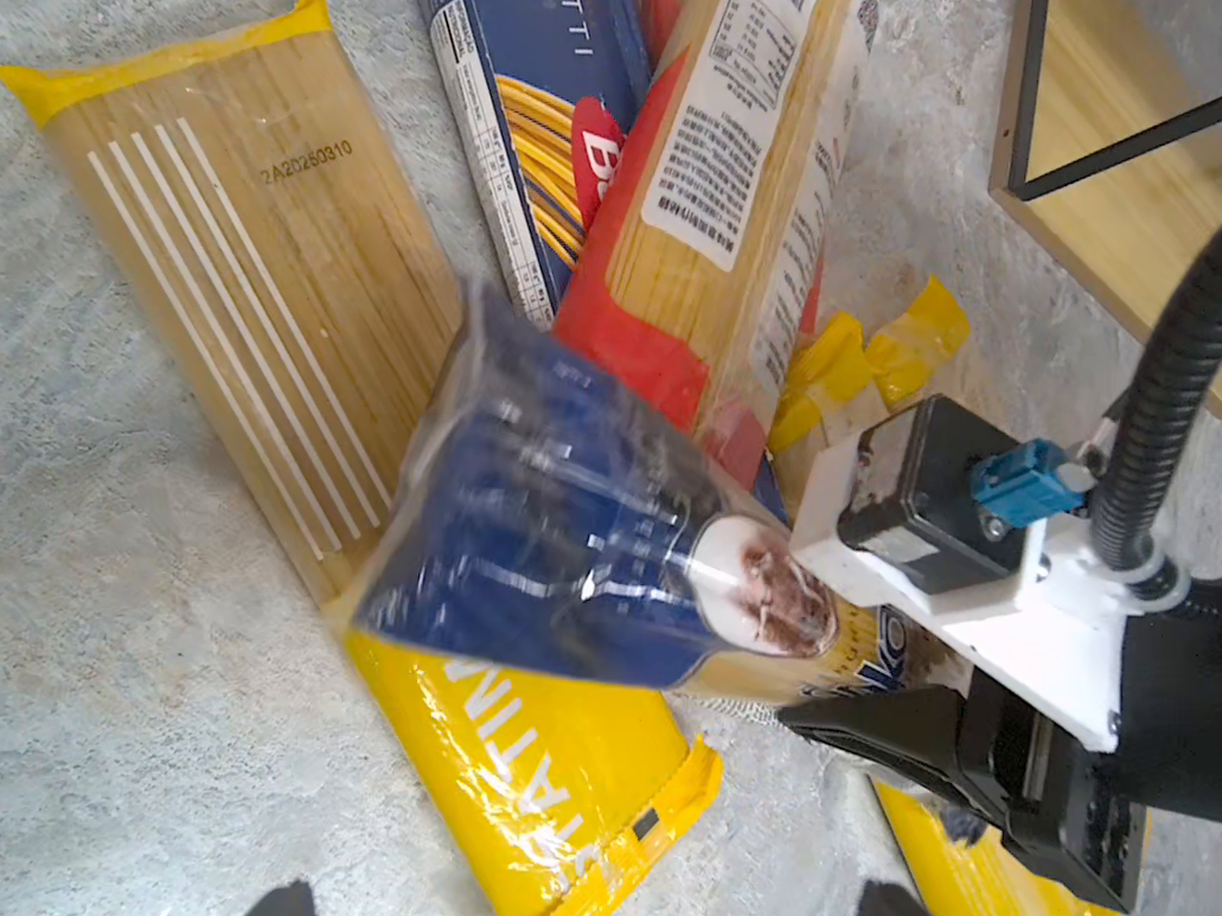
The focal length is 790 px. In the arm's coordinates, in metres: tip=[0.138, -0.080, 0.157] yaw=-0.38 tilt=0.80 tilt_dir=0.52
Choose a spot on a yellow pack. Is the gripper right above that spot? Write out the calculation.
Yellow pack: pixel (235, 173)
Where the gripper would land: (306, 710)
Offset right in the image: about -0.029 m
Offset up in the image: about 0.129 m
Image right, in the arm's axes = (cos(yaw), sin(yaw)) = (cos(-0.38), sin(-0.38)) = (0.929, -0.371)
Image up, in the arm's axes = (-sin(yaw), cos(yaw)) = (0.371, 0.929)
Move = offset right * image right + offset up * image up = -0.029 * (0.929, -0.371) + 0.129 * (0.371, 0.929) = (0.021, 0.131) m
Target = tip + move = (0.138, -0.080) + (0.021, 0.131) = (0.159, 0.051) m
Length of the move = sqrt(0.021^2 + 0.131^2) = 0.133 m
Lined up (within 0.02 m)? 0.133 >= 0.02, so no
